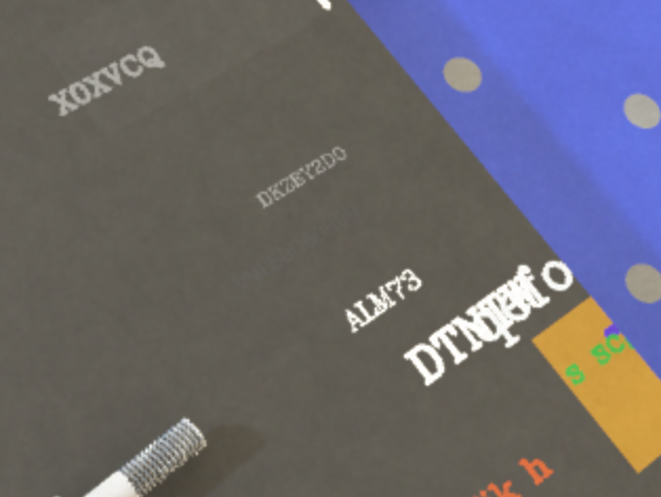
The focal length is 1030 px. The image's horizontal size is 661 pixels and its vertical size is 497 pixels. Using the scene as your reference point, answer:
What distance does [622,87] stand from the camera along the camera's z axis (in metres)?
0.260

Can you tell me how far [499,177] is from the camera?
24.1 cm

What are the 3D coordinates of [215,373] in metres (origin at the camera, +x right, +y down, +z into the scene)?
(-0.020, 0.022, 0.177)

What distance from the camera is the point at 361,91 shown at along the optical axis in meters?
0.207

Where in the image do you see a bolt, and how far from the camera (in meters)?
(116,495), 0.156 meters

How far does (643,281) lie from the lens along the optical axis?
0.240 meters

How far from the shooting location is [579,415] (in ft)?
0.628

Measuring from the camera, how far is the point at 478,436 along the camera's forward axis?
18.5 centimetres

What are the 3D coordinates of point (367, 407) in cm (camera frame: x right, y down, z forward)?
(0.6, 2.8, 18.2)

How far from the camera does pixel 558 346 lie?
19.6 cm

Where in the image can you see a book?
(228, 270)

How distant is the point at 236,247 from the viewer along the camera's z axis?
0.613ft
